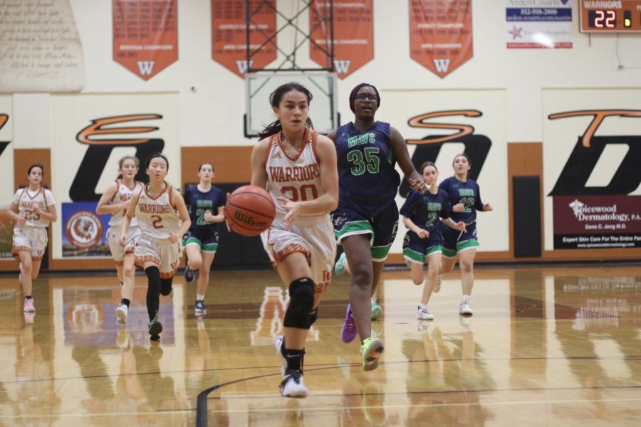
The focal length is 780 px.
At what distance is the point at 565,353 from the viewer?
5.97 meters

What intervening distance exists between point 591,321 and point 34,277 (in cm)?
718

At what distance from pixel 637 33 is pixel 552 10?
2010mm

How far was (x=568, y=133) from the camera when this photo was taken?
57.9 feet

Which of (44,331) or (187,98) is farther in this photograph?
(187,98)

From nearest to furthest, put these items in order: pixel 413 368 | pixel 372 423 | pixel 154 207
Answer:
1. pixel 372 423
2. pixel 413 368
3. pixel 154 207

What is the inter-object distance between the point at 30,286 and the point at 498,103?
1135 cm

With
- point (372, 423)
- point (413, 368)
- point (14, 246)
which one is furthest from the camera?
point (14, 246)

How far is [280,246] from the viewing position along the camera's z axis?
14.7 feet

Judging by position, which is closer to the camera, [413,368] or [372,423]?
[372,423]

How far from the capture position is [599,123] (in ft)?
57.9

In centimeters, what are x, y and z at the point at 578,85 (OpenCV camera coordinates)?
(585, -291, 1769)

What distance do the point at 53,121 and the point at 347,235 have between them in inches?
524

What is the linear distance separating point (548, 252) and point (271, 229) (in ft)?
46.7

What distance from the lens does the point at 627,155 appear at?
17.7 meters

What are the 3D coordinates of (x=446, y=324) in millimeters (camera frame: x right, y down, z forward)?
(1301, 1147, 8039)

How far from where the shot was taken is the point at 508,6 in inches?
693

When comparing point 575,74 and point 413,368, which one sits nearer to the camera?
point 413,368

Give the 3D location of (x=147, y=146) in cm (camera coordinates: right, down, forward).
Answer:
(-379, -148, 1716)

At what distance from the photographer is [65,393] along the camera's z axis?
4.88 m

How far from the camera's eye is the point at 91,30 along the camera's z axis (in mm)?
17047

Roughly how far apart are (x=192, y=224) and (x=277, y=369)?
4.39 metres

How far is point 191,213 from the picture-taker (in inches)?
385
